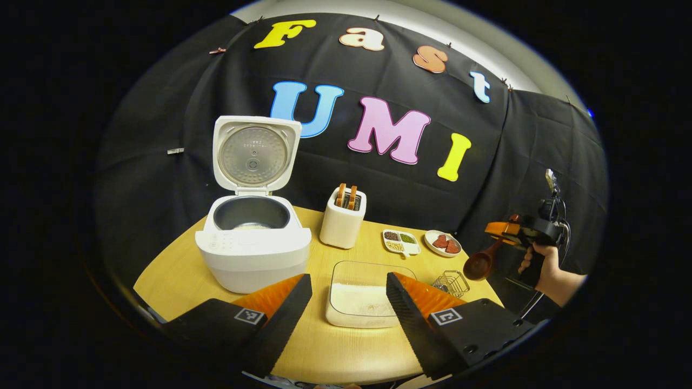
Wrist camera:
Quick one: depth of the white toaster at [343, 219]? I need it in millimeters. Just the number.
516
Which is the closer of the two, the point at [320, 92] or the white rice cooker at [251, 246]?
white rice cooker at [251, 246]
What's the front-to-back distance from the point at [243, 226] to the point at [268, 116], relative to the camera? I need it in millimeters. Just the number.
208
